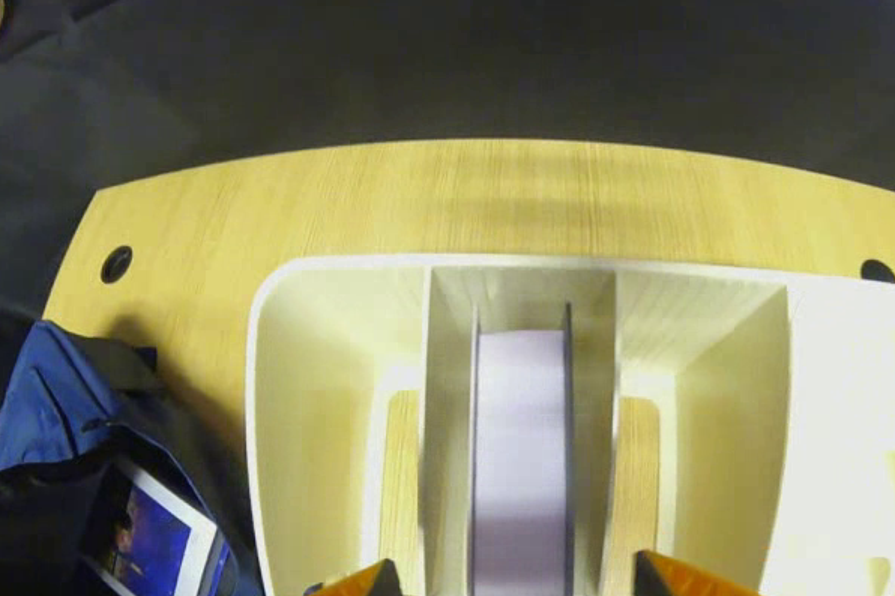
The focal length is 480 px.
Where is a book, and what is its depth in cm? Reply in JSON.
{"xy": [518, 521], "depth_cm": 12.9}
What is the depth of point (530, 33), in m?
0.249
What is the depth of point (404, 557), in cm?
35.1
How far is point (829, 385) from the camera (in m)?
0.189
